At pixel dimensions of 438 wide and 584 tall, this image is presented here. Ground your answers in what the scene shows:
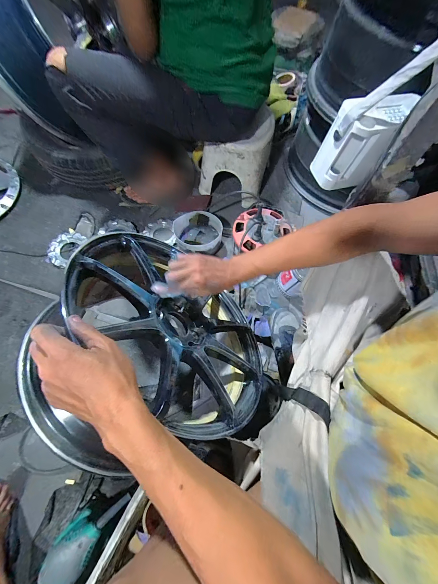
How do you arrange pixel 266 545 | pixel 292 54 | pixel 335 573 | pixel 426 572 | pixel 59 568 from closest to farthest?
pixel 426 572 → pixel 266 545 → pixel 335 573 → pixel 59 568 → pixel 292 54

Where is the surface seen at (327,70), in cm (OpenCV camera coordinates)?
(30.1, -61.2, 64.7)

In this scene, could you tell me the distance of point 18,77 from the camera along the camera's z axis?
633mm

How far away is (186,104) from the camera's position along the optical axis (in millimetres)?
603

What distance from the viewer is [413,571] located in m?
0.152

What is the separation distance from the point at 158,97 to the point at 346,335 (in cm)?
70.1

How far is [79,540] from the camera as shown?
0.461 m

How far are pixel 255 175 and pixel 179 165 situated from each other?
307 millimetres

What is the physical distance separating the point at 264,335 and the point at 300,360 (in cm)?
25.3

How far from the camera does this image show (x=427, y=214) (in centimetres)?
26.5

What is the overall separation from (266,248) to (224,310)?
25.6 cm

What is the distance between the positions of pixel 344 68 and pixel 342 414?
824 millimetres

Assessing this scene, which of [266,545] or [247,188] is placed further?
[247,188]

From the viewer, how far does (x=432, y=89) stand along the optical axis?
0.386 metres

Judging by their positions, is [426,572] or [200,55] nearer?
[426,572]

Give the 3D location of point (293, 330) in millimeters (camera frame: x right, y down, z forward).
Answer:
(226, 118, 713)

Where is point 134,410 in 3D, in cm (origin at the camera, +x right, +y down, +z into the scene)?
(-8.3, 11.7, 23.1)

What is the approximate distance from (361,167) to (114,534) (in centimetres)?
94.9

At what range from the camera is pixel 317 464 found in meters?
0.324

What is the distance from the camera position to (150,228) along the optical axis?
872 mm

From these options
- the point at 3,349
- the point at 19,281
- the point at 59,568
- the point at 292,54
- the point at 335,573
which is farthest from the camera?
the point at 292,54

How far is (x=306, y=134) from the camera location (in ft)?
2.682

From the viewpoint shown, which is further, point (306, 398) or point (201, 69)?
point (201, 69)
